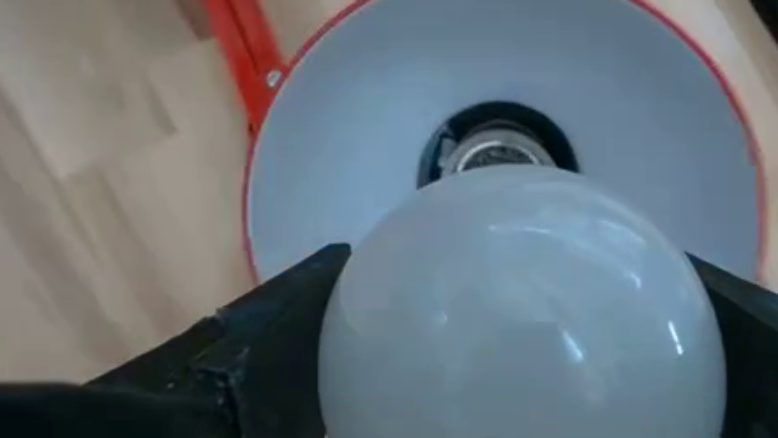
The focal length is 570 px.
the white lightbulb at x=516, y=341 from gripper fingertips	1.5 in
